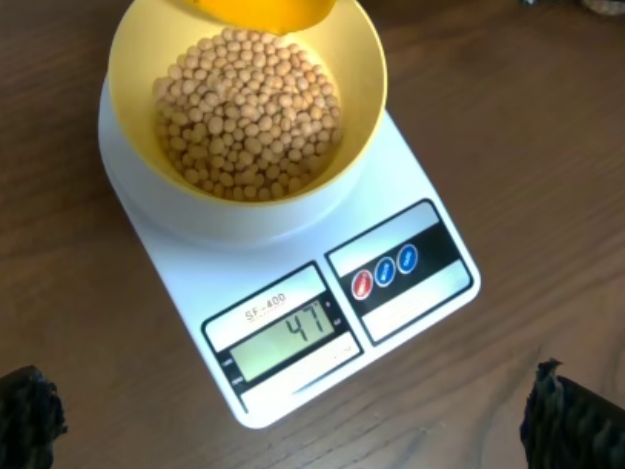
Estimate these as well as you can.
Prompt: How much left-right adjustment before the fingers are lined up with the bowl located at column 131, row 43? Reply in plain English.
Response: Roughly 7.1 cm to the left for the bowl located at column 131, row 43.

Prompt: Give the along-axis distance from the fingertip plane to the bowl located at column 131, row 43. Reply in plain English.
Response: 15.8 cm forward.

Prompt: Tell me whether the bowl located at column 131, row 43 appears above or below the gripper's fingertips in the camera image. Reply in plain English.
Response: The bowl located at column 131, row 43 appears above the gripper's fingertips in the camera image.

